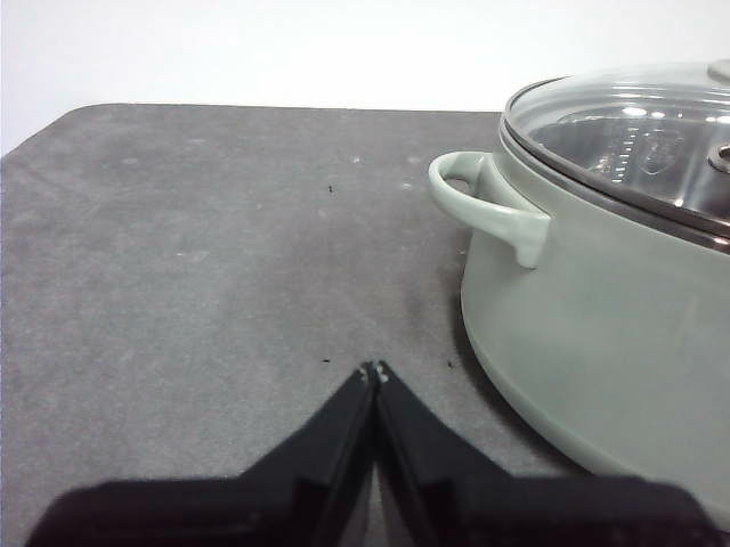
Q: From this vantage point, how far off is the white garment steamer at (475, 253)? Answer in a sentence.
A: I don't see a white garment steamer.
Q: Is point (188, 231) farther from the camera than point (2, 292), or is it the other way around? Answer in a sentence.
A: Of the two, point (188, 231) and point (2, 292), the farther is point (188, 231).
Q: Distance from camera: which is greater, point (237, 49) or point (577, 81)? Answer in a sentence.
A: Of point (237, 49) and point (577, 81), the one sitting further away is point (237, 49).
